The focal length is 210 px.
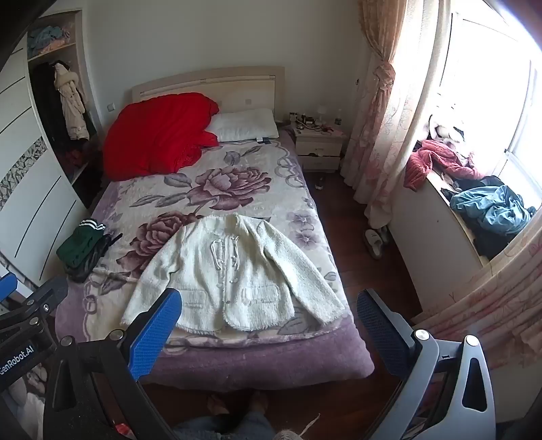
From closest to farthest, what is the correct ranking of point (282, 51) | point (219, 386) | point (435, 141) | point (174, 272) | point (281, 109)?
point (219, 386)
point (174, 272)
point (435, 141)
point (282, 51)
point (281, 109)

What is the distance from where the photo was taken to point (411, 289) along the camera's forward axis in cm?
104.1

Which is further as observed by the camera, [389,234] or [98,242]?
[389,234]

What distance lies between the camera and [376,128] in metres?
1.051

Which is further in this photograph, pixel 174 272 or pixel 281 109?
pixel 281 109

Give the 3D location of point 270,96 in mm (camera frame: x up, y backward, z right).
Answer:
(999, -1364, 10)

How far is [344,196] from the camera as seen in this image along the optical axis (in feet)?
5.064

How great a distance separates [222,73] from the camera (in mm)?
1183

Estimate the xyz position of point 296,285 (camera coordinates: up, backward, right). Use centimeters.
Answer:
(-18.8, -66.3, 9.0)

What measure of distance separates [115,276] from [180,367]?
44.1cm

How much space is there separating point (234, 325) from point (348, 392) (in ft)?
2.266

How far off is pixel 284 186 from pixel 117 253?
0.857 meters

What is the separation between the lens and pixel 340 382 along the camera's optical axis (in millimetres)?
734

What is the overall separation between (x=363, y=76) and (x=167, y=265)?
1727mm

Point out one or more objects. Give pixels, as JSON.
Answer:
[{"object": "cluttered windowsill", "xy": [474, 200]}]

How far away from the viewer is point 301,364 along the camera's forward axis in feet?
1.690

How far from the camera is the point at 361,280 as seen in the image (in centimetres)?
110.0

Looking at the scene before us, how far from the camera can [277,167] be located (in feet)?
3.720
